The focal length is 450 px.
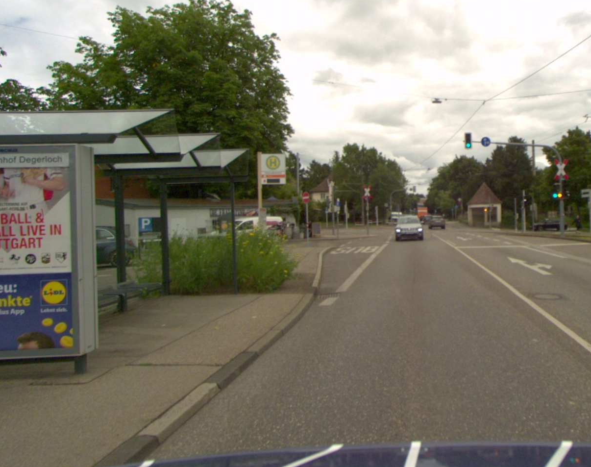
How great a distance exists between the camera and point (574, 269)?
37.5 ft

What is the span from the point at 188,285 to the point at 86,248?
476 cm

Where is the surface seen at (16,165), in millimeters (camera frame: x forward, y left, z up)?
(4938, 2411, 635)

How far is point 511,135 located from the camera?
178 ft

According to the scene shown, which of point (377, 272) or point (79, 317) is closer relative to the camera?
point (79, 317)

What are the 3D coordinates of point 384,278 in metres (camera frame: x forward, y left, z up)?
(12.49, -2.62, -1.27)

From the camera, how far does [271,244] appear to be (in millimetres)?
11255

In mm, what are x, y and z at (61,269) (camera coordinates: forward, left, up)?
(4891, 2023, -326)

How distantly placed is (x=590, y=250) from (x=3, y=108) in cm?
2205

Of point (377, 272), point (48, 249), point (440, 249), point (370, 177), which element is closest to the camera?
point (48, 249)

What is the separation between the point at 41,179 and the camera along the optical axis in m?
4.91

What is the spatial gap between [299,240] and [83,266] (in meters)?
28.6

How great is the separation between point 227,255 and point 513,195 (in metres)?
54.7

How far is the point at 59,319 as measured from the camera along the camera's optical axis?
494 cm

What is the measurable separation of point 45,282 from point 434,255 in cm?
1494

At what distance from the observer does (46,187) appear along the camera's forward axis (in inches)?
194

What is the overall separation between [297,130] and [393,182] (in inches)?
1419

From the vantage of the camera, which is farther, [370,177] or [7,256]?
[370,177]

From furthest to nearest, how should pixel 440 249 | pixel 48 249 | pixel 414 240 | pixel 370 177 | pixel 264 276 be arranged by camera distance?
1. pixel 370 177
2. pixel 414 240
3. pixel 440 249
4. pixel 264 276
5. pixel 48 249

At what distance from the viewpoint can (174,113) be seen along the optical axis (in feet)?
96.8

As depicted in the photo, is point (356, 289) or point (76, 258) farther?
point (356, 289)

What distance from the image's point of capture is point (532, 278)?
34.2 feet

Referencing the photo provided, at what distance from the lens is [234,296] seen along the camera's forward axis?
9455mm
